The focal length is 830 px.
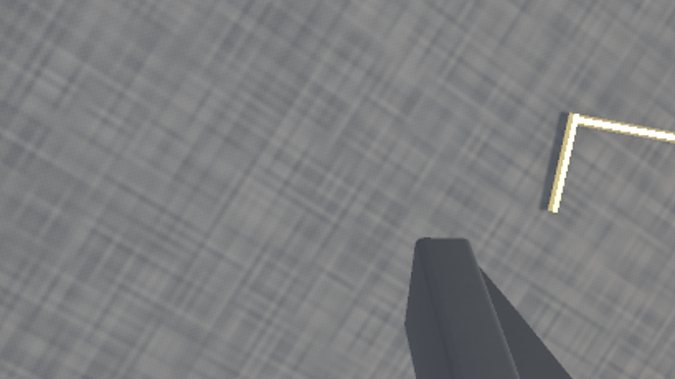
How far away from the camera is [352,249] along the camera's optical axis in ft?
0.776

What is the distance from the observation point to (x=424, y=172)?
23.8 centimetres

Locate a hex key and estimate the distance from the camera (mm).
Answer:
(654, 135), 252 mm

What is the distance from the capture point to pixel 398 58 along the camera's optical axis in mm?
230

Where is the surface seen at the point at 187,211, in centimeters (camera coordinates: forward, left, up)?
(22.2, 4.0, -0.6)

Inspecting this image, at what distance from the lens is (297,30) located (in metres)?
0.222

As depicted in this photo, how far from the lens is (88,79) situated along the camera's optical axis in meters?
0.210

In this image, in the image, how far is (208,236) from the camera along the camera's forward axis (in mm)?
225

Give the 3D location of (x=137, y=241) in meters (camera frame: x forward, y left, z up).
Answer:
(0.220, 0.053, -0.014)

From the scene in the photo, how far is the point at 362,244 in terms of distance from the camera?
9.34 inches

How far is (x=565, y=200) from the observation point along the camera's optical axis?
0.251 metres
